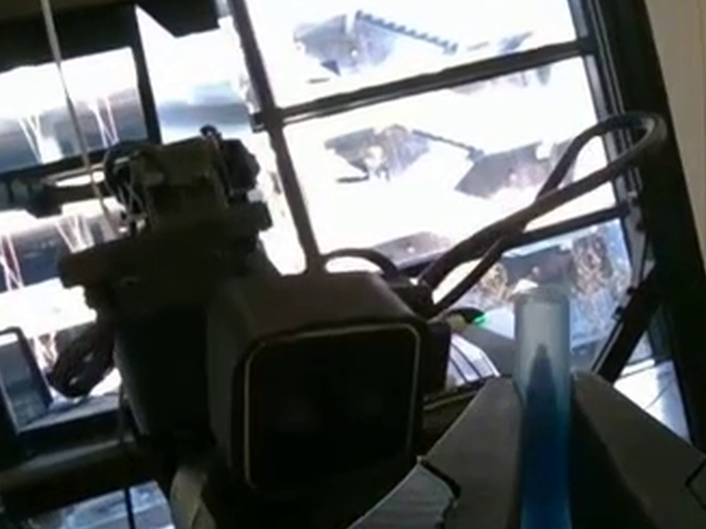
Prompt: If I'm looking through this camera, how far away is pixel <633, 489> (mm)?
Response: around 66 mm

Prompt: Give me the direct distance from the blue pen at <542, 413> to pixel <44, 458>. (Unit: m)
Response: around 0.98 m

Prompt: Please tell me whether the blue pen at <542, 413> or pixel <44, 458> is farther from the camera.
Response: pixel <44, 458>

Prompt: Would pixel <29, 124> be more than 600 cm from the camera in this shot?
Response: no

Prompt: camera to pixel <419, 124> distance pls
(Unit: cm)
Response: around 343 cm

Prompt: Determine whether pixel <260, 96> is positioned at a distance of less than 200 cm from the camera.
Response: no

